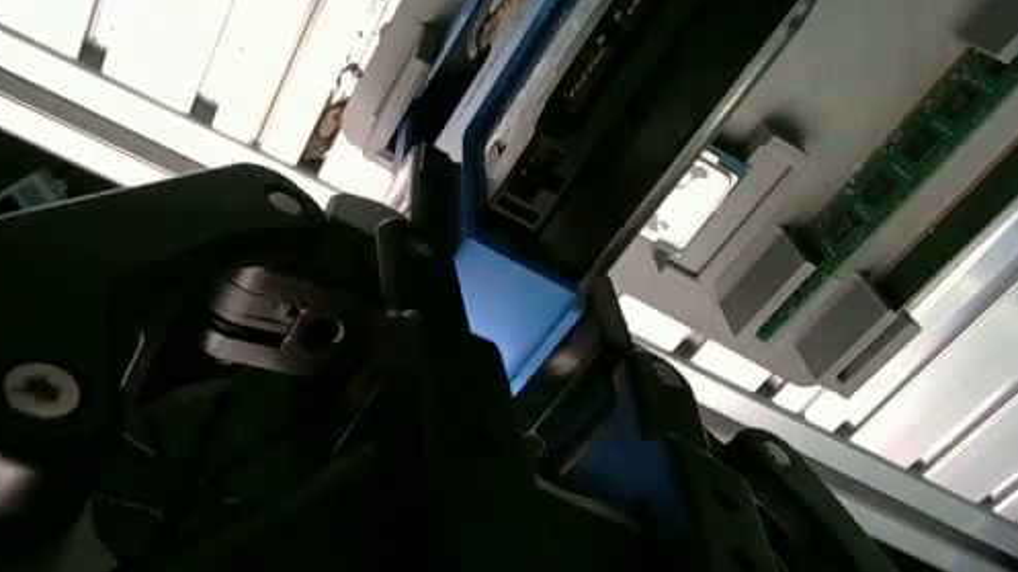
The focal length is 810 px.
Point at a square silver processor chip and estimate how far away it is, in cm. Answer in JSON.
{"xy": [711, 179], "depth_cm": 25.7}
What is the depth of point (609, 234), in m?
0.130
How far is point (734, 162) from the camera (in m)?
0.256
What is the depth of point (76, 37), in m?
0.267
